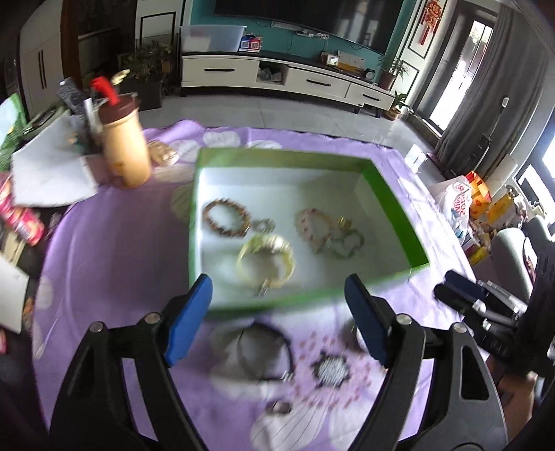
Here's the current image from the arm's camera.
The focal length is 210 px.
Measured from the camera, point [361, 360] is 8.0 inches away.
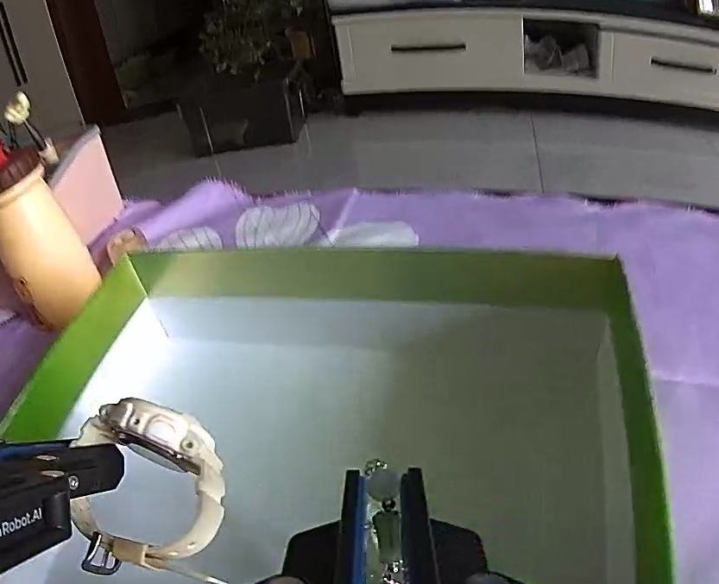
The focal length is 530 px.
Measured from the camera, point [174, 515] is 9.3 inches away.
